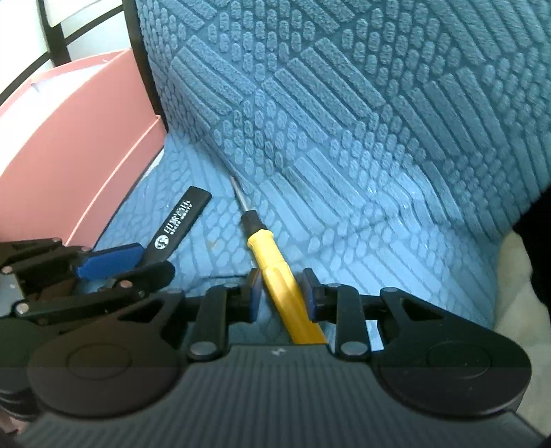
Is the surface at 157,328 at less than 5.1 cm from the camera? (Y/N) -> N
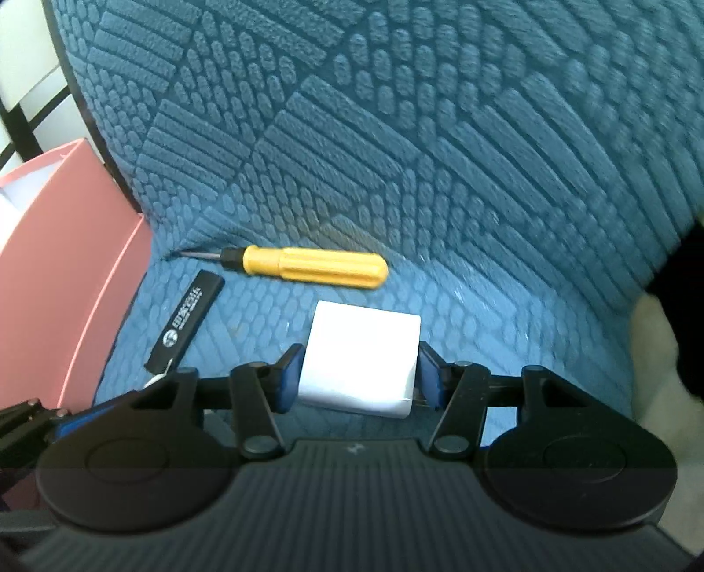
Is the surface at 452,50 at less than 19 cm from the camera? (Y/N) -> Y
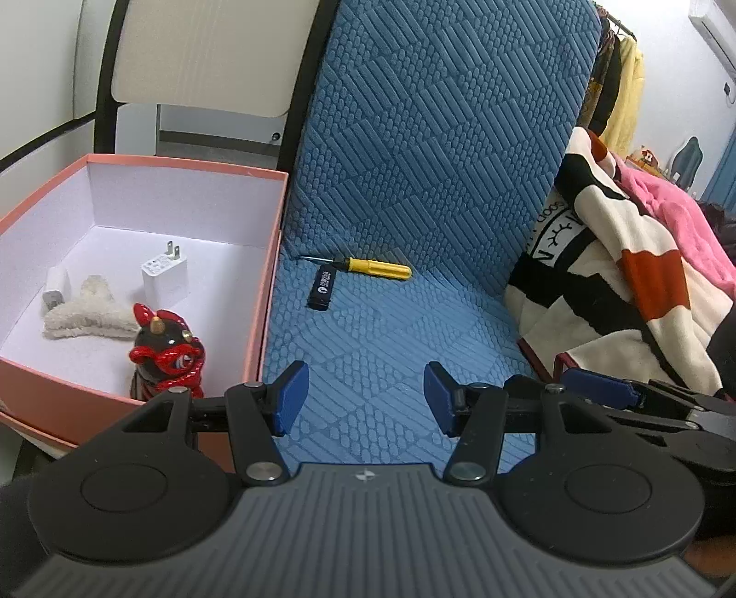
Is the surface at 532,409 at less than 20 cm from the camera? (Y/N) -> Y
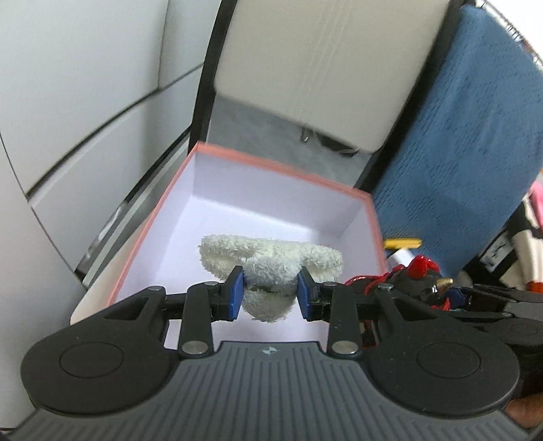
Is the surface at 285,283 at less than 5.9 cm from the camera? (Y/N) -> N
